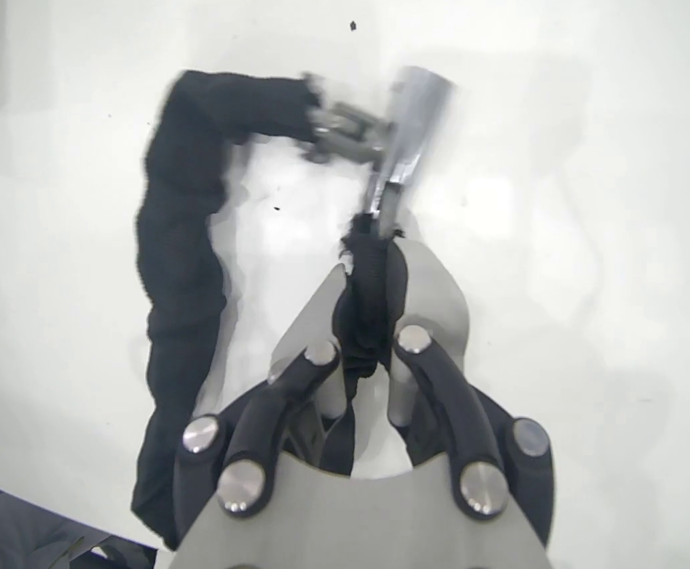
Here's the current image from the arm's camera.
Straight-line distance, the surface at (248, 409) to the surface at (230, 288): 8.4 cm.
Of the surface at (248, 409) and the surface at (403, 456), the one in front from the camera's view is the surface at (248, 409).
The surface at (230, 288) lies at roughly 14.9 cm from the camera.
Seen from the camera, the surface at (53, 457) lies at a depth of 21.8 cm.
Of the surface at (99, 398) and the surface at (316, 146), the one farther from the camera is the surface at (99, 398).
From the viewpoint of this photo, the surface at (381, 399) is 16.1 cm away.
